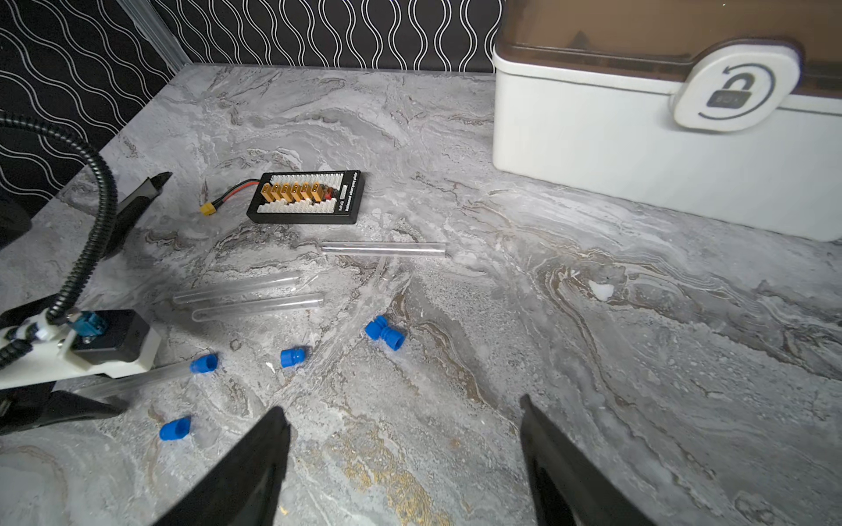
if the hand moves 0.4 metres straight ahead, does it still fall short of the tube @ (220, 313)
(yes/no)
no
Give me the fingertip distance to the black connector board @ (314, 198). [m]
The Euclidean distance from the gripper fingertips to the black connector board is 0.327 metres.
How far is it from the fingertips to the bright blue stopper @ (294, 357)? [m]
From the end effector fingertips to the bright blue stopper @ (294, 357) it is 0.224 metres.
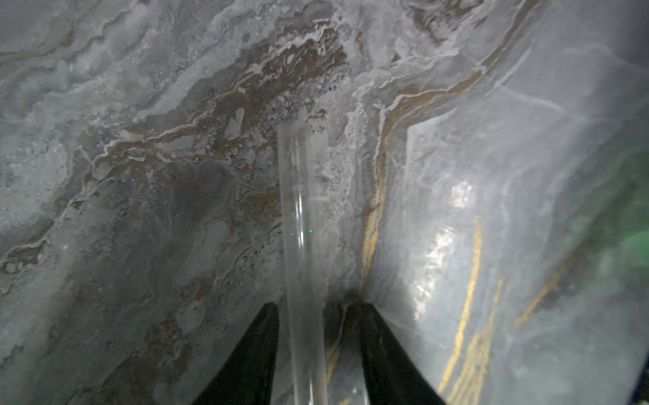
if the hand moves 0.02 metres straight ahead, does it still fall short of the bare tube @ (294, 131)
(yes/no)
yes
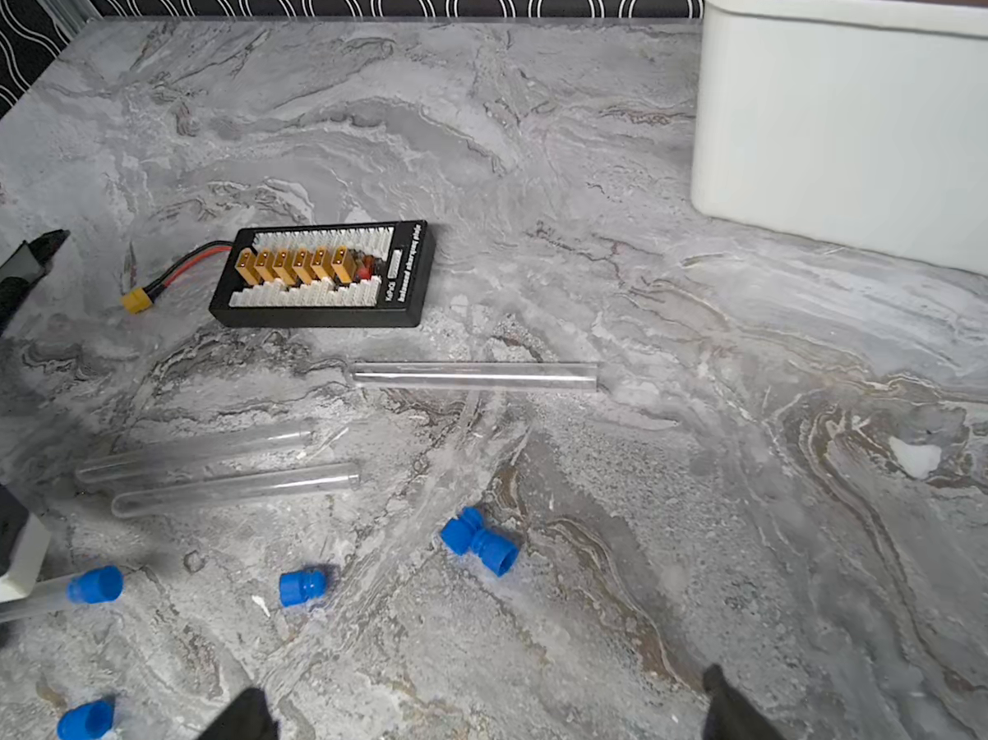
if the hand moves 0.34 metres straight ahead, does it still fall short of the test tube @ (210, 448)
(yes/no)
no
